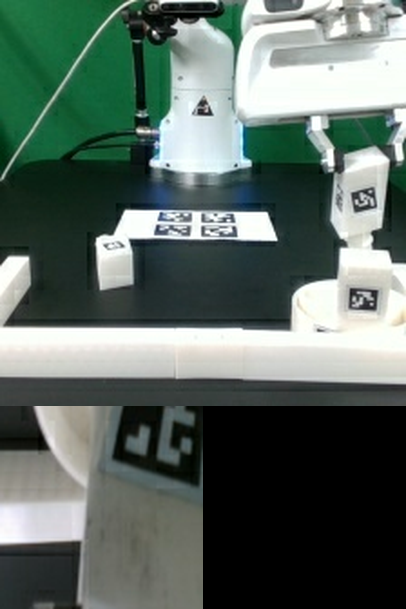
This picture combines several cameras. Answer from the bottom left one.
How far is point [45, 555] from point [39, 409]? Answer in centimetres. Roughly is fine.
11 centimeters
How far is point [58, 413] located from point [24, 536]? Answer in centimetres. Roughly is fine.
5 centimeters
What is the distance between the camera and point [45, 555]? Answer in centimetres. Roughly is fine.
28 centimeters
